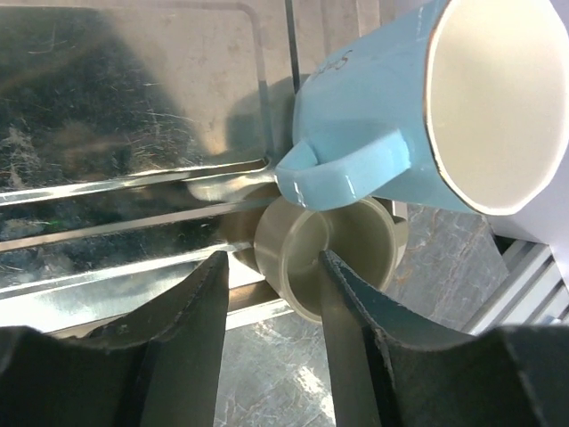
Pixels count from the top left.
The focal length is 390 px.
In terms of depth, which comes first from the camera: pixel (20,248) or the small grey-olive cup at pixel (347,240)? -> pixel (20,248)
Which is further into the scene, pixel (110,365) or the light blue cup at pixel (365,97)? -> the light blue cup at pixel (365,97)
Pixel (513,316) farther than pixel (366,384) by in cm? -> 25.9 cm
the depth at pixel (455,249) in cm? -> 29.1 cm
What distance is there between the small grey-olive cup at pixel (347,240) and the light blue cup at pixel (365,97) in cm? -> 9.4 cm
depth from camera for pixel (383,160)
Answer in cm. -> 12.7 cm
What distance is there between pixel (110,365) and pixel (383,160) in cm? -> 10.4 cm
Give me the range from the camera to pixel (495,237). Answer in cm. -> 38.3 cm
